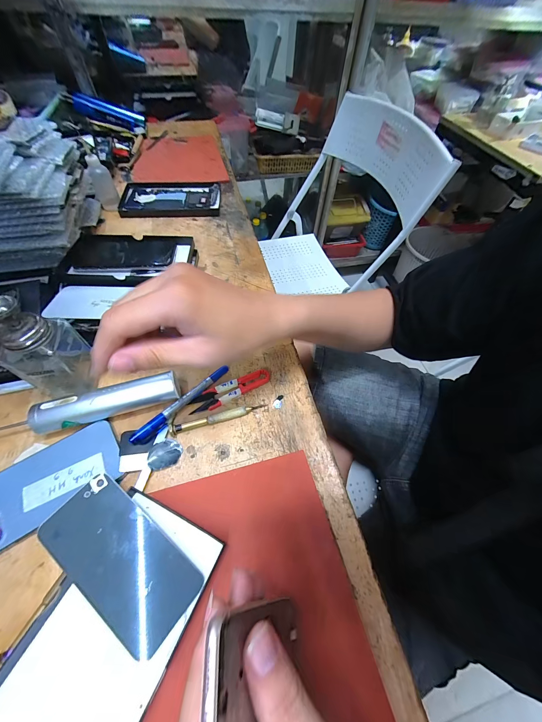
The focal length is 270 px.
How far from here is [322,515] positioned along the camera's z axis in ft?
0.85

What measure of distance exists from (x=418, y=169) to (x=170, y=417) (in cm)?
72.4

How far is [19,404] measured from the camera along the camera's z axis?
12.11 inches

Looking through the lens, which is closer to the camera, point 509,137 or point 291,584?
point 291,584

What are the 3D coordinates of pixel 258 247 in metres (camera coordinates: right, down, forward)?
(-0.023, -0.204, 0.482)

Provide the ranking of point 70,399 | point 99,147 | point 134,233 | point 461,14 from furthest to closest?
point 461,14
point 99,147
point 134,233
point 70,399

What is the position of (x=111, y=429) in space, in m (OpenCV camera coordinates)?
(-0.175, 0.075, 0.292)

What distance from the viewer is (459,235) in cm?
135.0

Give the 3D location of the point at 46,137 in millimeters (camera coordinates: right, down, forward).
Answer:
(-320, -319, 382)

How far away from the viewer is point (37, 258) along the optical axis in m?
0.39

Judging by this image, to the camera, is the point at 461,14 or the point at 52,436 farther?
the point at 461,14

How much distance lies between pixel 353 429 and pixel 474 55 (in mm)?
1518

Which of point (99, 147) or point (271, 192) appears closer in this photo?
point (99, 147)

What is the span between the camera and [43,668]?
0.19m

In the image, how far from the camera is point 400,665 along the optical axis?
0.685ft

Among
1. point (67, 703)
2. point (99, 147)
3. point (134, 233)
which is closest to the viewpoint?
point (67, 703)

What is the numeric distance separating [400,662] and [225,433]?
0.23 meters

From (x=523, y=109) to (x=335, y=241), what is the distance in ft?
2.39

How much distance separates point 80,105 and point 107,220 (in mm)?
429

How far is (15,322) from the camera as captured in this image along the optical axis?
24.4 cm

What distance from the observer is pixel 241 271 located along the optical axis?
1.460 ft

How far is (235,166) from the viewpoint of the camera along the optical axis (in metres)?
1.02

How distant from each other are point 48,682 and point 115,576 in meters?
0.07
